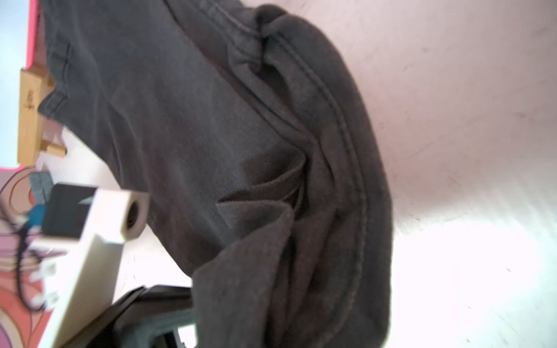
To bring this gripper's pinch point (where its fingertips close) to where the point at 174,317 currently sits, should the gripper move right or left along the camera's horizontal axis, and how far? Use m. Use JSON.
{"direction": "left", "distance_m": 0.062}

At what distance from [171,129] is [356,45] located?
0.480ft

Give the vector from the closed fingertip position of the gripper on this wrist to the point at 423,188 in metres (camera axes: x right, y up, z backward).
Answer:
(0.085, 0.043, -0.015)

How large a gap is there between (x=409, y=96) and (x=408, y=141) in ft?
0.074

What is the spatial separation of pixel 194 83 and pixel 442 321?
0.212 metres

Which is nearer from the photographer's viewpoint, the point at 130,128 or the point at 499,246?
the point at 499,246

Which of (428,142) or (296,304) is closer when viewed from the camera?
(296,304)

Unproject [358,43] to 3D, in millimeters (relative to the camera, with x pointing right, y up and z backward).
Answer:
(50, 71, -114)

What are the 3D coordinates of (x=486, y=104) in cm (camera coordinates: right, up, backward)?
(10.3, 3.1, -9.4)

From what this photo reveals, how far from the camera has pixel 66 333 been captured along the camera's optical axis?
0.327 ft

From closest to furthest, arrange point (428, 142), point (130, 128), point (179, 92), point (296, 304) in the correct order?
point (296, 304) → point (428, 142) → point (179, 92) → point (130, 128)

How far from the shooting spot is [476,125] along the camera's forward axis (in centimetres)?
9.6

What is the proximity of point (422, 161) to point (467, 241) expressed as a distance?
0.046 m

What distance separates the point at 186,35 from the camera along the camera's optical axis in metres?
0.134

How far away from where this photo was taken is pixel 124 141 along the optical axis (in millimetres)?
206

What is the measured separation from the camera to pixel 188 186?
0.161 m

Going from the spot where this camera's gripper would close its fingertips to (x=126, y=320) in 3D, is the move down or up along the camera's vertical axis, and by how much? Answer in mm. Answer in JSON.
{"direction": "down", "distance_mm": 29}

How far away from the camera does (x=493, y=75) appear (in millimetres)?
91

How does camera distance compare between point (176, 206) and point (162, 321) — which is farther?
point (176, 206)

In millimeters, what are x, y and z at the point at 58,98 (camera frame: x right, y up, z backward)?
(-267, 88, -242)

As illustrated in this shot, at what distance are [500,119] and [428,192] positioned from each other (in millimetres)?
43

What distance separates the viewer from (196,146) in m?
0.149

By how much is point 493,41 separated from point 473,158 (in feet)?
0.165

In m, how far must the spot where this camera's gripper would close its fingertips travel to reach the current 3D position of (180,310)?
0.071

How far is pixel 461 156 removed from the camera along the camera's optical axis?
3.96 inches

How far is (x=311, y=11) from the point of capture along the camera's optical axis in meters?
0.118

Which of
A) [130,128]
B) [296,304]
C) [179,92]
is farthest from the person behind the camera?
[130,128]
